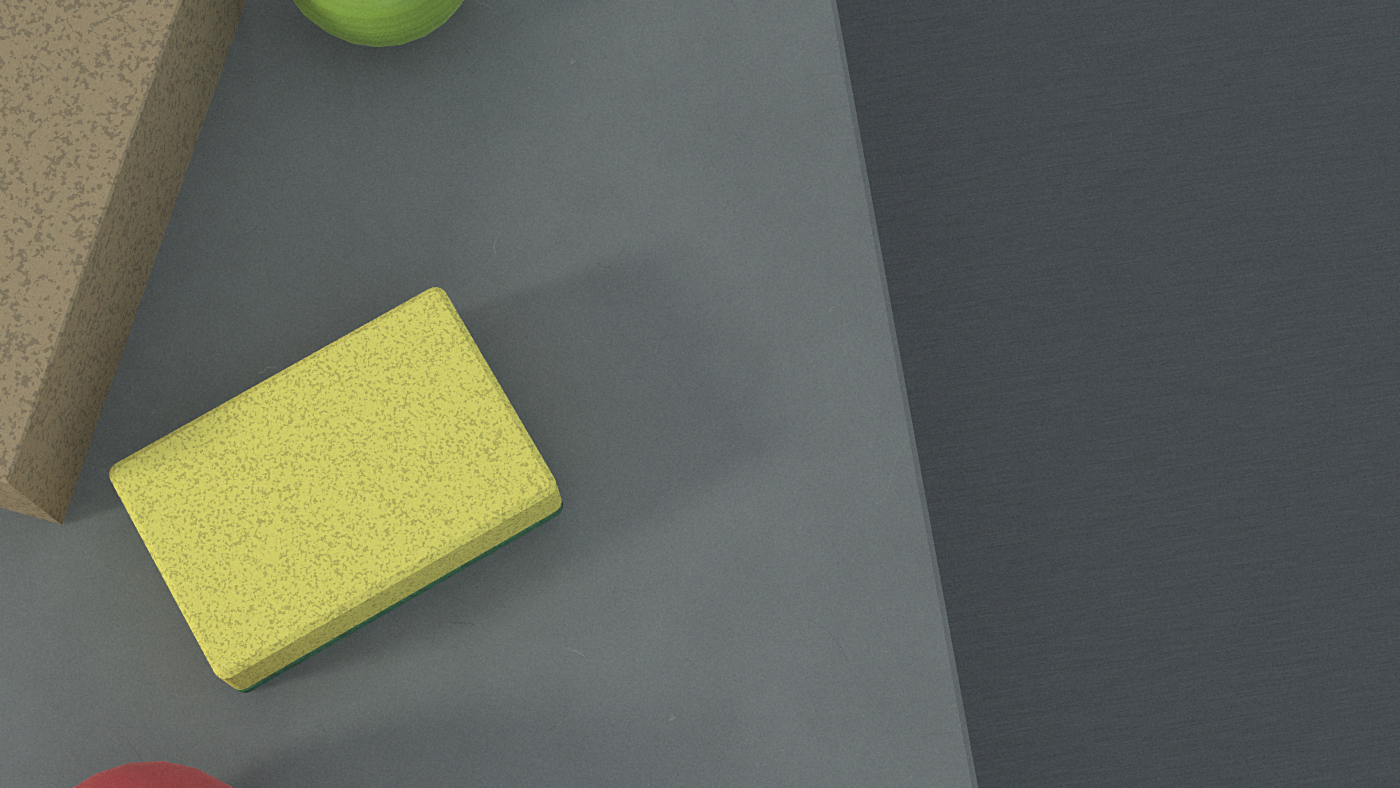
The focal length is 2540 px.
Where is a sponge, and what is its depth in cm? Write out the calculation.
Position in the image: (336, 491)
Endpoints: (168, 585), (506, 397)
Size in the image = sqrt((506 - 168)**2 + (585 - 397)**2) = 387 px
True size ~ 11.3 cm
Distance from the camera = focal length * true size / size in the image = 2540 * 11.3 / 387 = 74.2 cm
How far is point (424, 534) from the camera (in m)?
0.741
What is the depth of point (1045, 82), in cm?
151.6
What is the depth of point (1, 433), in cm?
72.3
